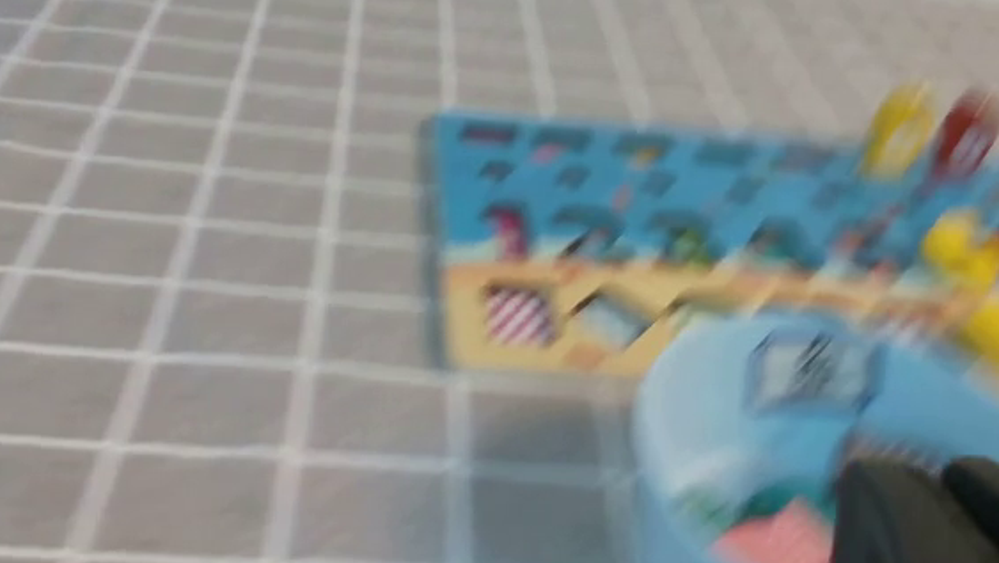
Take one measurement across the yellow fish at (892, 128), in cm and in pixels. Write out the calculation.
True size ~ 2.7 cm
Opposite edges: (871, 121), (928, 140)
Size in pixels = sqrt((928 - 871)**2 + (140 - 121)**2) = 60 px
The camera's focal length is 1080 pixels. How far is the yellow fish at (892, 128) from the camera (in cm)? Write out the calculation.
Distance = focal length * true size / size in pixels = 1080 * 2.7 / 60 = 48.6 cm
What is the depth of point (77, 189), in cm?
40.2
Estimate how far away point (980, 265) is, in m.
0.436
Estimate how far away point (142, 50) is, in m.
0.504
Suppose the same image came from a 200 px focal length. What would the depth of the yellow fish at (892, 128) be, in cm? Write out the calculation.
Distance = focal length * true size / size in pixels = 200 * 2.7 / 60 = 9.0 cm
